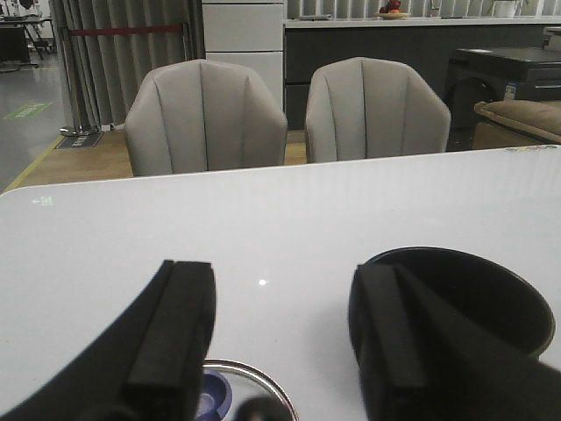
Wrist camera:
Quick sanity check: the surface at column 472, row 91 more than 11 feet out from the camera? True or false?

False.

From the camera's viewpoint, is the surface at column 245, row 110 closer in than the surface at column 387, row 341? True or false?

False.

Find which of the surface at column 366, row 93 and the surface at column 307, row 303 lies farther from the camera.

The surface at column 366, row 93.

